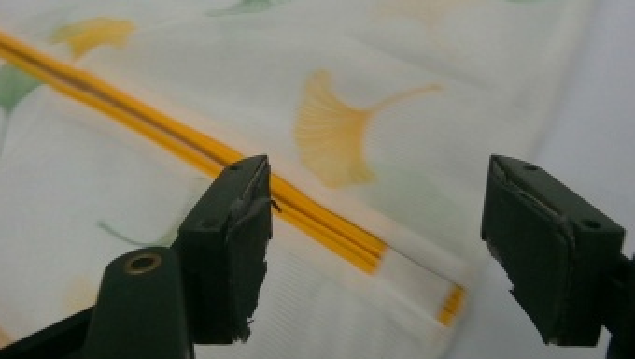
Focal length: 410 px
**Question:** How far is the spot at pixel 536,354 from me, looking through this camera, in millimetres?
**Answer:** approx. 123 millimetres

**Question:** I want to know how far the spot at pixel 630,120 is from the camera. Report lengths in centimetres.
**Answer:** approx. 14.7 centimetres

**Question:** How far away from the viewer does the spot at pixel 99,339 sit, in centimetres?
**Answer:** approx. 5.3 centimetres

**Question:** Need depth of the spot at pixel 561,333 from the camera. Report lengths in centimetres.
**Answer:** approx. 6.9 centimetres

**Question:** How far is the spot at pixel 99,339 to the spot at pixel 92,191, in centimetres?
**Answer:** approx. 14.8 centimetres

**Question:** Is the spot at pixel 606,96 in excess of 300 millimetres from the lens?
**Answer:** no

